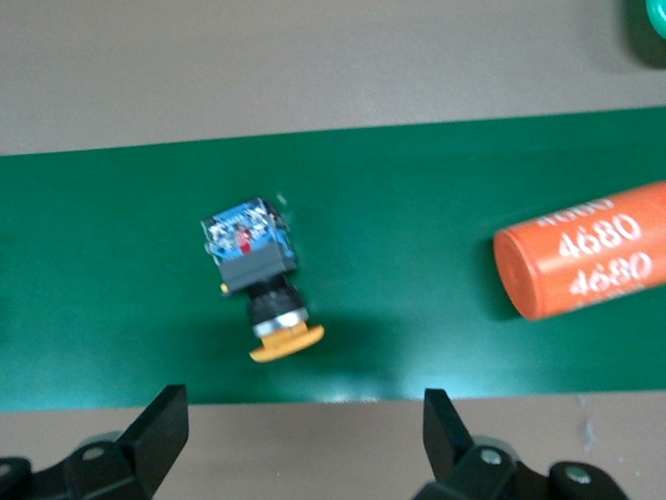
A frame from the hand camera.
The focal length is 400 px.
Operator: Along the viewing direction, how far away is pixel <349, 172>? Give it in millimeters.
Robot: 215
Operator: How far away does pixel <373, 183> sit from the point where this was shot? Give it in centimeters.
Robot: 21.5
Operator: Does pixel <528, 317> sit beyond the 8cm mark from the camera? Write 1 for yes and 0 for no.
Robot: 1
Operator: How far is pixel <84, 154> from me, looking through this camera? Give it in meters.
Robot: 0.225
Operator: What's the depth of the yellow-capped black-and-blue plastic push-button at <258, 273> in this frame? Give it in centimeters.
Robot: 20.2
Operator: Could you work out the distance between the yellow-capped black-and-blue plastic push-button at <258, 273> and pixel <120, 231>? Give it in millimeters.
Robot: 88
